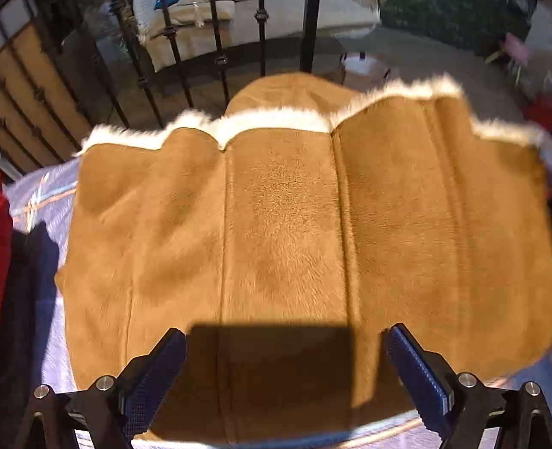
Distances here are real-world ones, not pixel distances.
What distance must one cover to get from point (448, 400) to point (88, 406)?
10.7 centimetres

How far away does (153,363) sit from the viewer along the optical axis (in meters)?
0.078

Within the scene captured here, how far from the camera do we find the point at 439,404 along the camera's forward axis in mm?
54

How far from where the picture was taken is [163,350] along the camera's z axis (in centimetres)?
8.7

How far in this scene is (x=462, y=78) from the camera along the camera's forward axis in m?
1.194

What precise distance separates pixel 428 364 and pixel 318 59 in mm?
1417

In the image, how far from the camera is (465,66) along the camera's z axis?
129.7cm

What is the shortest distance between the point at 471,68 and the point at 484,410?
7.414 feet

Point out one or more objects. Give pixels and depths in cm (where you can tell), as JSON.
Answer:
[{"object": "brown coat", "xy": [301, 239]}, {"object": "black railing", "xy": [221, 60], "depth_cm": 60.7}]

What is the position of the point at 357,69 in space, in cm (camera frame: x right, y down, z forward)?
(28.4, -56.5, 79.6)

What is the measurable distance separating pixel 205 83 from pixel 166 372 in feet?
4.240

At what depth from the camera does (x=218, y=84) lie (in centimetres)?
109.1

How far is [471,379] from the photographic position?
0.186ft

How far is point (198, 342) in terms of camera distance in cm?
13.5

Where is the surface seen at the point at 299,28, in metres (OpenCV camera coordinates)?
(0.092, -0.884, 0.931)
